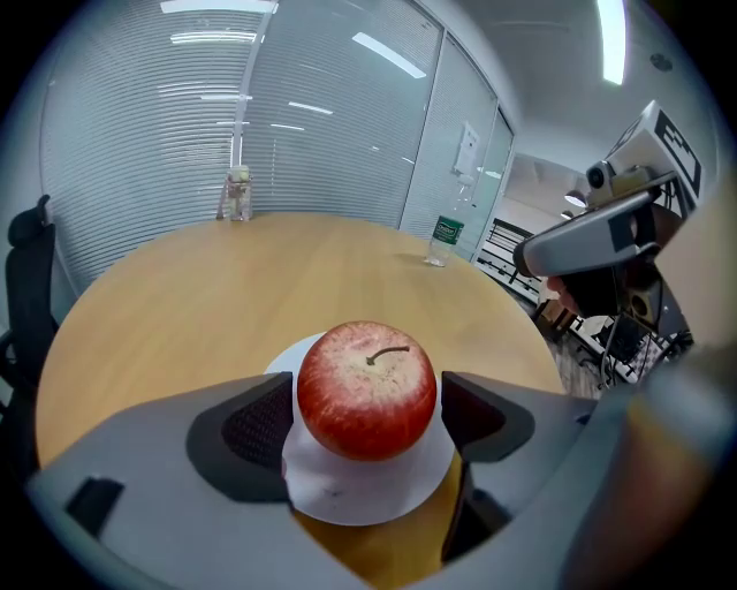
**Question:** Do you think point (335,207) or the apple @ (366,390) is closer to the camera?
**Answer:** the apple @ (366,390)

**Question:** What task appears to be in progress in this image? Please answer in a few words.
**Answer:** Picking up or placing an item

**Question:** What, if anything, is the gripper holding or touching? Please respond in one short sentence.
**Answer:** The gripper has a red apple between its two jaws.

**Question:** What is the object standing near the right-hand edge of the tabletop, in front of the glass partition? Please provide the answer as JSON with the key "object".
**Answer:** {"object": "clear plastic bottle with a green label"}

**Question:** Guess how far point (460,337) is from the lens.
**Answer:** approximately 20.3 cm

